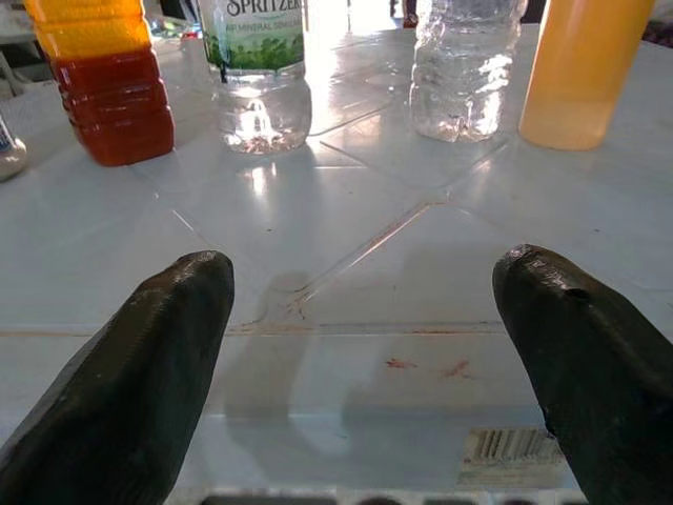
Query: Point (600, 26) — depth?
Options: 340 millimetres | 224 millimetres
Result: 224 millimetres
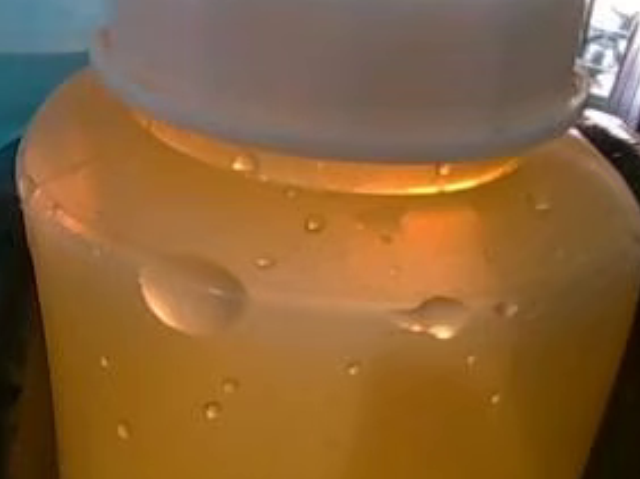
Query: Point (232, 187) — depth?
Options: 62 millimetres | 31 millimetres | 8 millimetres | 16 millimetres
Result: 62 millimetres
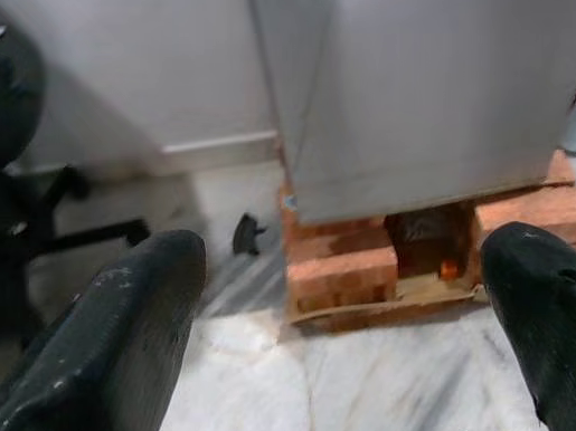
Query: Point (252, 427) — depth?
Options: 793 millimetres | 1483 millimetres | 2776 millimetres
Result: 793 millimetres
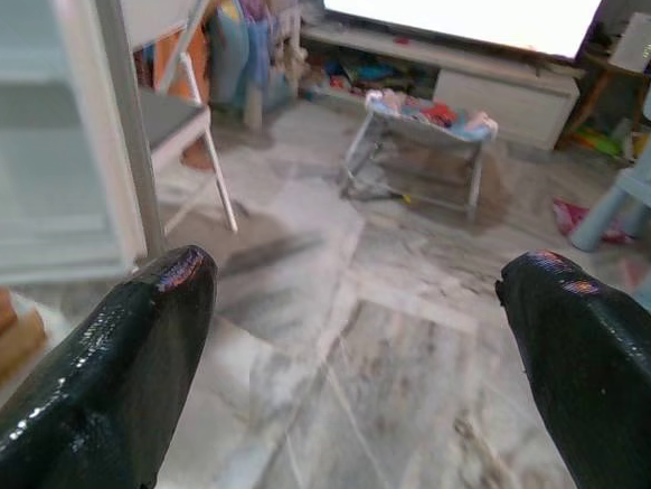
Query: Point (650, 97) — depth?
Options: 1188 millimetres | 265 millimetres | 561 millimetres
Result: 1188 millimetres
